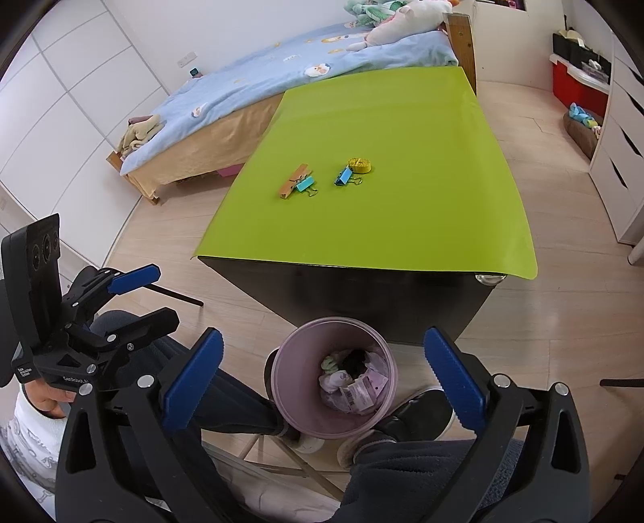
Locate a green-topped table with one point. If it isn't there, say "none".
(x=403, y=225)
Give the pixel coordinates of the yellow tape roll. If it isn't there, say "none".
(x=358, y=163)
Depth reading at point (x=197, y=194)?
127.7 centimeters
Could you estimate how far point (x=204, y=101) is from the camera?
91.4 centimeters
